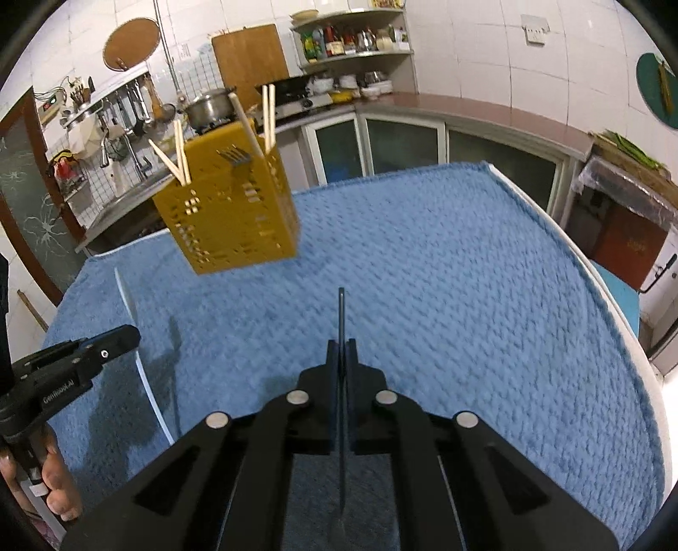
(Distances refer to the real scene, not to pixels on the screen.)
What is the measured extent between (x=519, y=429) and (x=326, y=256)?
0.262 meters

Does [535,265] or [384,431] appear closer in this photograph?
[384,431]

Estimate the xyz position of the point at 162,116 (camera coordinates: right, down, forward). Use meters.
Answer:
(-0.983, -0.898, 0.987)

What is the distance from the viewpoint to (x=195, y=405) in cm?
19.1

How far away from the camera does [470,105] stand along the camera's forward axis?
0.899 meters

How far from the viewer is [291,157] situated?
1.194 metres

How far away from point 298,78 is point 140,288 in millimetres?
1267

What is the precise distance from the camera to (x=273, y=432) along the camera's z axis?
62 mm

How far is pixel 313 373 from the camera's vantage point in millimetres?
97

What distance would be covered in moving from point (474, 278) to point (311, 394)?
0.220 m

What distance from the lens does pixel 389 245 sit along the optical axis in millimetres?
300

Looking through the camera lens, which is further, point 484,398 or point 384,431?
point 484,398

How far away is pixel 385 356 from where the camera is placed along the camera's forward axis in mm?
203

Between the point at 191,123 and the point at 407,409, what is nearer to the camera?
the point at 407,409

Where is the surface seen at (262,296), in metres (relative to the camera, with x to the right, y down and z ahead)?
(-0.084, 0.019, 0.276)

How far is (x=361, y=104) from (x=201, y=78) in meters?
0.981

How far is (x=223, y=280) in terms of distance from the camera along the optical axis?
30.7 centimetres
